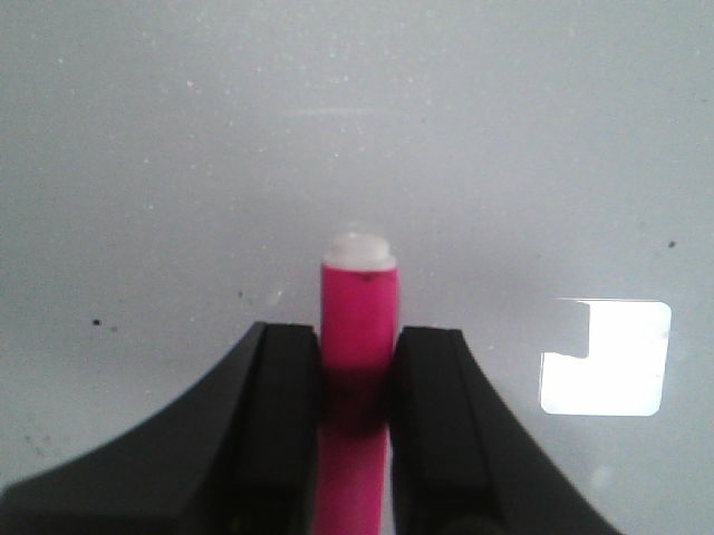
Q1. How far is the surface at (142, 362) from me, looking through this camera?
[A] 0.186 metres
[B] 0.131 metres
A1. B

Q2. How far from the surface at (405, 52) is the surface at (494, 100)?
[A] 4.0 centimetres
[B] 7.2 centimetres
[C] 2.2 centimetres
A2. C

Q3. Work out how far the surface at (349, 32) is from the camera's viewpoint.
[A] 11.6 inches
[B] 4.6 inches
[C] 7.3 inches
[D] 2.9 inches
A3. B

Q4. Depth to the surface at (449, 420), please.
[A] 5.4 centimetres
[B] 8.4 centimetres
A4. B

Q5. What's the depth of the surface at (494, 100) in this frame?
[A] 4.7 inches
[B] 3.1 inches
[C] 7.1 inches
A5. A

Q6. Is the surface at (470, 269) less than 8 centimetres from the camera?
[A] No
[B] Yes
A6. A

